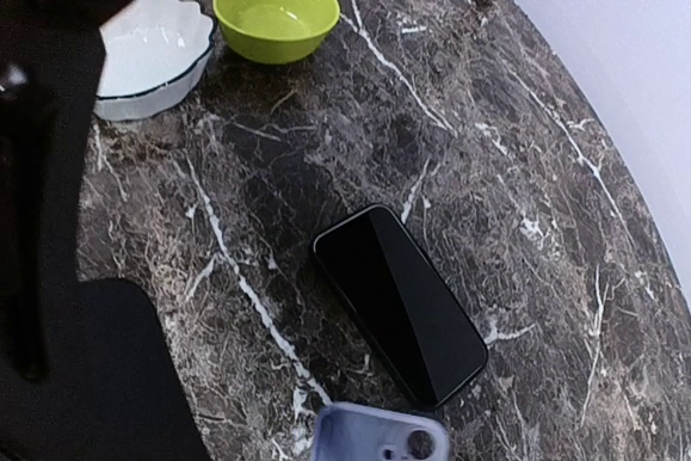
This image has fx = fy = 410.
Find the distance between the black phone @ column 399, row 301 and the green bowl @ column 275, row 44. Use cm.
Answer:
22.8 centimeters.
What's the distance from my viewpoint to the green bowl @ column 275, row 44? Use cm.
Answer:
28.5 centimeters.
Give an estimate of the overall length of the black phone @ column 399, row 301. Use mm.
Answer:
149 millimeters.
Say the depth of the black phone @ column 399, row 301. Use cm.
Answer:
29.2 centimeters.
